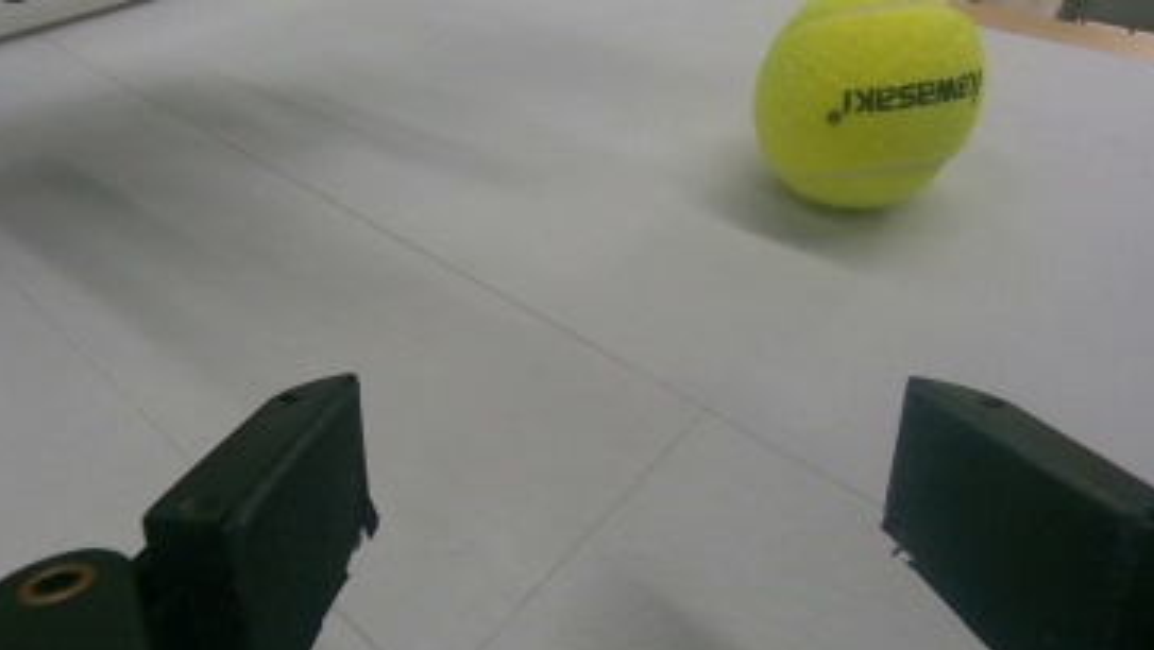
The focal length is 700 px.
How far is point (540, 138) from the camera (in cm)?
27.3
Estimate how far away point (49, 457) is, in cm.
16.8
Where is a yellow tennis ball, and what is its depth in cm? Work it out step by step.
Position in the image: (871, 84)
Opposite edges: (757, 103), (980, 103)
Size in the image = 980 - 757 = 223 px
Real size ≈ 6.2 cm
Depth = focal length * real size / size in the image = 700 * 6.2 / 223 = 19.5 cm
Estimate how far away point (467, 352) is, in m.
0.191
